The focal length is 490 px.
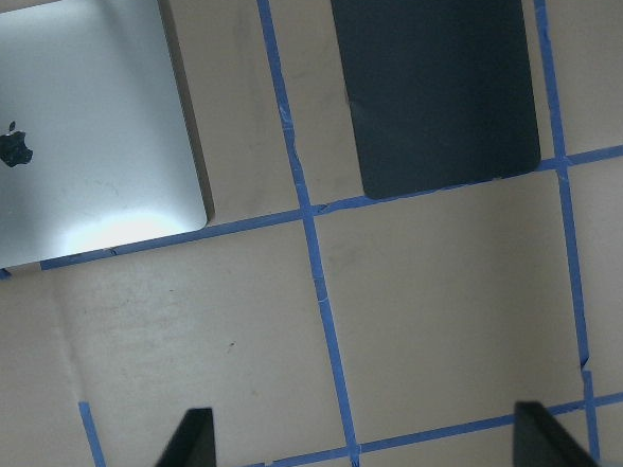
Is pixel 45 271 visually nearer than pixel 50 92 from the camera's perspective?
No

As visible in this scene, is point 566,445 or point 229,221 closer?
point 566,445

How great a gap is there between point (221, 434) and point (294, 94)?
33.1cm

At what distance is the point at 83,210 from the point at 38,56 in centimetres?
13.6

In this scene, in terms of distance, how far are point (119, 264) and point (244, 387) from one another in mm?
165

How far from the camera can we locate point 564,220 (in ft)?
1.49

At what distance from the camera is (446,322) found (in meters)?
0.47

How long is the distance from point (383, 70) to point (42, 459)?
0.49 metres

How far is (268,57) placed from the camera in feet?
1.43

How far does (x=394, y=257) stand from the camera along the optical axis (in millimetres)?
459

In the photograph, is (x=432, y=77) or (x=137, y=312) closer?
(x=432, y=77)

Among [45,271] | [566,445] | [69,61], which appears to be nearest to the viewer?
[566,445]

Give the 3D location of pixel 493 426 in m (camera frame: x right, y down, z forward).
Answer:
(0.180, 0.191, 0.482)

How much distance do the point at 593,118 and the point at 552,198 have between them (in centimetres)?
8.0

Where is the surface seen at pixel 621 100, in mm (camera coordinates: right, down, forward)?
(281, -121, 439)

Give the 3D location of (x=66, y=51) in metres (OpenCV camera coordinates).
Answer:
(-0.210, -0.156, 0.429)

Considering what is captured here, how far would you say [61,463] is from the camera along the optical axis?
48.7 centimetres

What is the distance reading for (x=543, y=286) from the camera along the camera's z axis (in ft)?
1.52

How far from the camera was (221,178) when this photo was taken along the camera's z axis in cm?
44.9

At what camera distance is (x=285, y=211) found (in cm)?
45.3

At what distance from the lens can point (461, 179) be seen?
0.45 m

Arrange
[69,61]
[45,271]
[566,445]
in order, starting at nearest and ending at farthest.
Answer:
[566,445]
[69,61]
[45,271]

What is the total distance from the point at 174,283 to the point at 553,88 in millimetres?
388
